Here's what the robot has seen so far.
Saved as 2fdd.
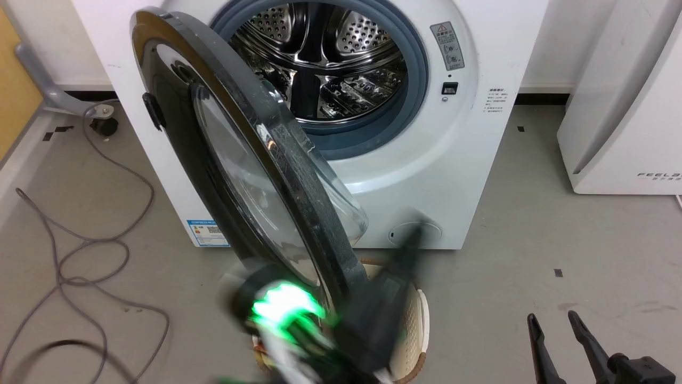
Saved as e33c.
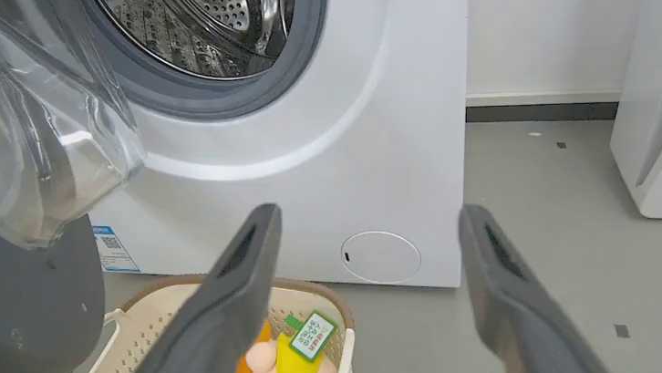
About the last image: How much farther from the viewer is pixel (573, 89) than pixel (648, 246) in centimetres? 26.0 cm.
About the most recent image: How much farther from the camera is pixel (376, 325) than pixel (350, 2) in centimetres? 22.4 cm.
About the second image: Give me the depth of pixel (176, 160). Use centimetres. 61.6 cm.
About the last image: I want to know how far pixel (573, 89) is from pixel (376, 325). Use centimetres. 67.8 cm.
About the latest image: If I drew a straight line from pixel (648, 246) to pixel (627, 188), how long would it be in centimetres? 15.1 cm.
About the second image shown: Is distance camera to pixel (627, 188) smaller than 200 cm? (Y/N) Y.
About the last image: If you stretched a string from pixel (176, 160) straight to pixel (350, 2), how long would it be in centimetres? 32.1 cm.
